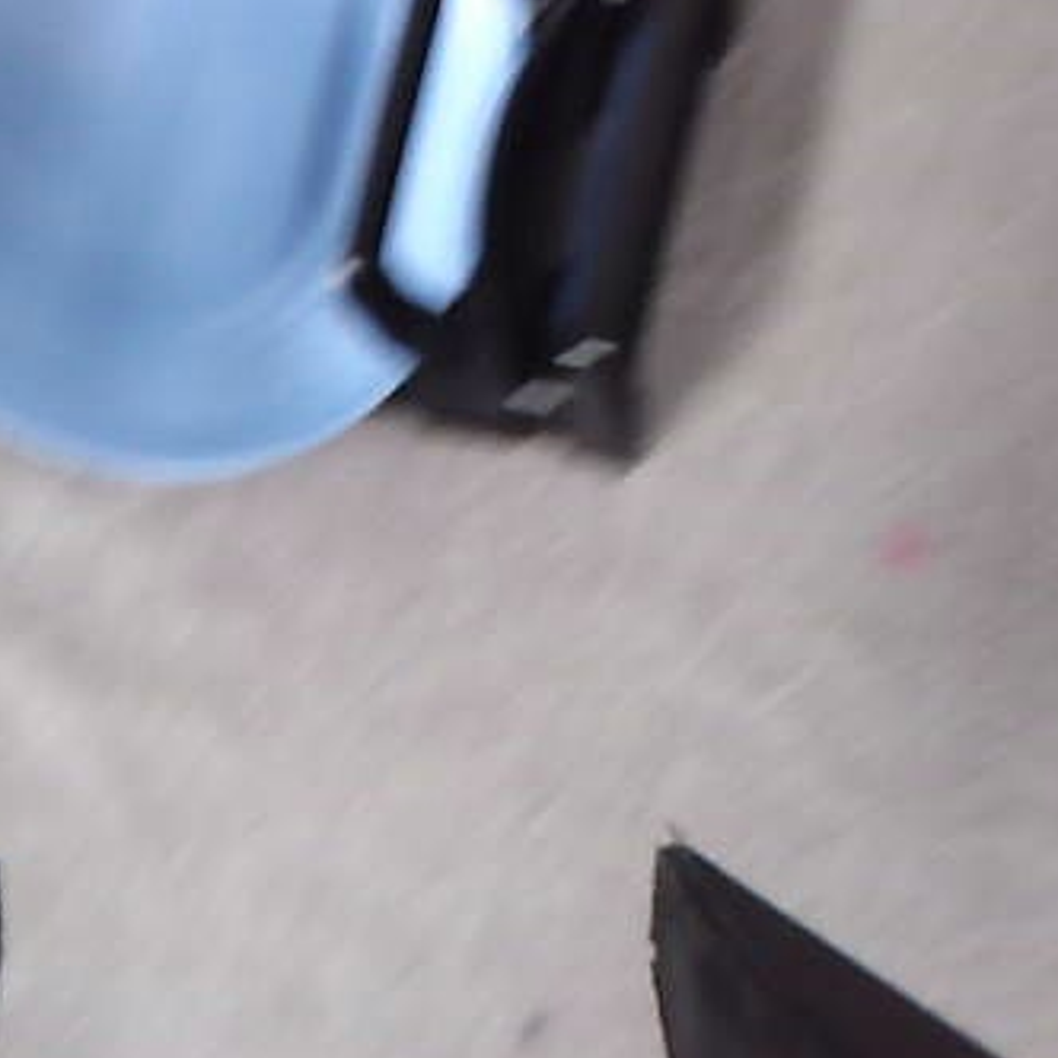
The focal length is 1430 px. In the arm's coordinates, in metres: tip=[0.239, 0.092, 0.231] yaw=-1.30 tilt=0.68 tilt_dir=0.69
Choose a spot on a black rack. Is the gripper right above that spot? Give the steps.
Black rack: pixel (664, 17)
Where the gripper would land: (616, 907)
Gap right in the image: about 0.024 m
Gap up in the image: about 0.162 m
Image right, in the arm's axes = (cos(yaw), sin(yaw)) = (cos(-1.30), sin(-1.30)) = (0.267, -0.964)
Image up, in the arm's axes = (-sin(yaw), cos(yaw)) = (0.964, 0.267)
Move = gap right * image right + gap up * image up = 0.024 * (0.267, -0.964) + 0.162 * (0.964, 0.267) = (0.163, 0.020) m
Goal = tip + move = (0.239, 0.092) + (0.163, 0.020) = (0.402, 0.112) m
Length of the move = sqrt(0.163^2 + 0.020^2) = 0.164 m
Lined up (within 0.02 m)? 0.164 >= 0.02, so no
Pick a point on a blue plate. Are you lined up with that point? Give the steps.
Blue plate: pixel (33, 65)
Where the gripper would land: (616, 907)
Gap right in the image: about -0.098 m
Gap up in the image: about 0.164 m
Image right, in the arm's axes = (cos(yaw), sin(yaw)) = (cos(-1.30), sin(-1.30)) = (0.267, -0.964)
Image up, in the arm's axes = (-sin(yaw), cos(yaw)) = (0.964, 0.267)
Move = gap right * image right + gap up * image up = -0.098 * (0.267, -0.964) + 0.164 * (0.964, 0.267) = (0.132, 0.138) m
Goal = tip + move = (0.239, 0.092) + (0.132, 0.138) = (0.371, 0.230) m
Length of the move = sqrt(0.132^2 + 0.138^2) = 0.191 m
Lined up (within 0.02 m)? 0.191 >= 0.02, so no
